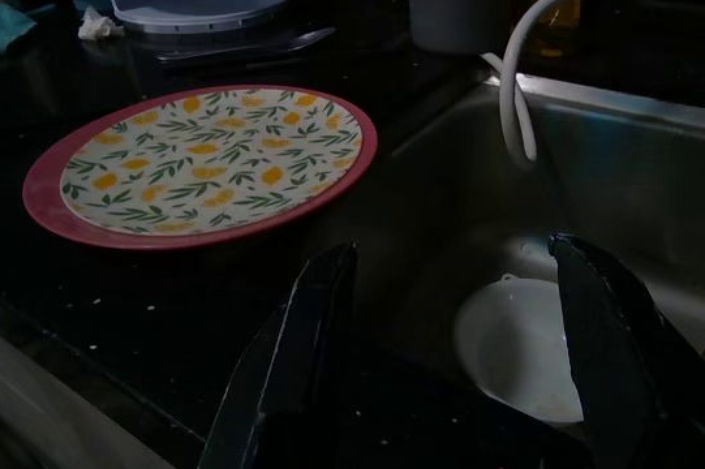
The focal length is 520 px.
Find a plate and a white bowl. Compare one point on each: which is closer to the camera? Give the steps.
Plate: pixel (205, 160), depth ≈ 34.1 cm
White bowl: pixel (524, 347), depth ≈ 48.0 cm
Compare the depths: 34.1 < 48.0
Answer: plate
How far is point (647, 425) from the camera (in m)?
0.067
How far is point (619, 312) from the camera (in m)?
0.081
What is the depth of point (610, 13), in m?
0.548
